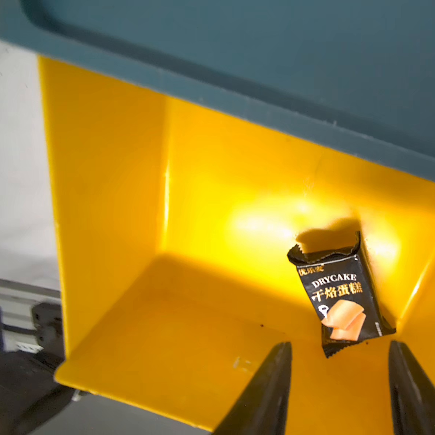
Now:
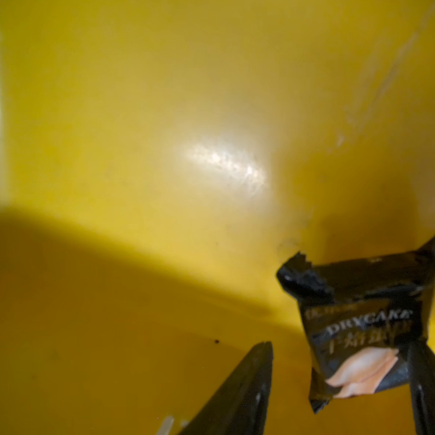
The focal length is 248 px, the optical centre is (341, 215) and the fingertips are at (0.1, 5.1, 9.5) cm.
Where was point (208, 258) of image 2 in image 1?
[253, 269]
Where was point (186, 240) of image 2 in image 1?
[245, 260]
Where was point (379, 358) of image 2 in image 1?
[351, 310]
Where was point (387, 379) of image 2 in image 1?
[364, 330]
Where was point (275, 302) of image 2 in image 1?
[289, 292]
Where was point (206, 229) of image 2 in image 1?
[255, 251]
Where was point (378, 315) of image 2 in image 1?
[337, 276]
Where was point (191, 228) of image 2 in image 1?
[248, 252]
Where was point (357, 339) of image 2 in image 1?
[331, 292]
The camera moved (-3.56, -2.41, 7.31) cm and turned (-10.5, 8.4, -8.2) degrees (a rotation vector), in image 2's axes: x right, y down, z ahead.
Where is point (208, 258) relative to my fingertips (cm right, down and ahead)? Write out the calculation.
In image 1: (253, 269)
Lens distortion: small
Without the rotation = (253, 269) rotated by (10.5, -8.4, 8.2) degrees = (208, 209)
Disparity in y = 209 − 258 = -49 px
Pixels from centre = 209 − 215 = -6 px
Depth = (focal length × move down − pixels from centre × move ahead) ÷ disparity = (248 × (-2.41) − (-6) × 7.31) ÷ (-49) = (-597.68 − (-43.86)) ÷ (-49) = -553.82 ÷ (-49) = 11.3 cm
Right of the camera = (x − centre x) × depth ÷ focal length = (208 − 341) × 11.3 ÷ 248 = -6.1 cm
Down from the camera = (y − centre y) × depth ÷ focal length = (258 − 215) × 11.3 ÷ 248 = 2.0 cm
From the fingertips = (right, down, depth) − fingertips = (-6.1, 2.0, 11.3) − (0.1, 5.1, 9.5) = (-6.2, -3.1, 1.8) cm
Between the fingers? no
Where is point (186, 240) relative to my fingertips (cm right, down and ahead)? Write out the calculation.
In image 1: (245, 260)
Lens distortion: small, but non-square pixels can throw off triangulation
Depth by eye ≈ 10.3 cm
Right of the camera = (x − centre x) × depth ÷ focal length = (186 − 341) × 10.3 ÷ 248 = -6.4 cm
Down from the camera = (y − centre y) × depth ÷ focal length = (240 − 215) × 10.3 ÷ 248 = 1.0 cm
From the fingertips = (right, down, depth) − fingertips = (-6.4, 1.0, 10.3) − (0.1, 5.1, 9.5) = (-6.5, -4.1, 0.8) cm
Between the fingers? no
